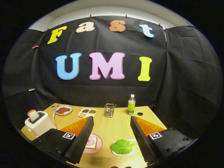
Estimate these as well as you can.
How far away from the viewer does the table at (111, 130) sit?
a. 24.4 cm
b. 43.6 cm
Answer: b
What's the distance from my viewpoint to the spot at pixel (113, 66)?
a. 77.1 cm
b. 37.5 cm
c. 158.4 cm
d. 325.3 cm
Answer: a
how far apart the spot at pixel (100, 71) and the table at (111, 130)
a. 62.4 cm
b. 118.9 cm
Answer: a
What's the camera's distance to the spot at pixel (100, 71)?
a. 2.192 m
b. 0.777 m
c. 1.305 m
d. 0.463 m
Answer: b
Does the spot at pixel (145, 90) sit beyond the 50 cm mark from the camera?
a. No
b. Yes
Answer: b
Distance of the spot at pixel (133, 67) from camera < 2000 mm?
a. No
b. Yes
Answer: b
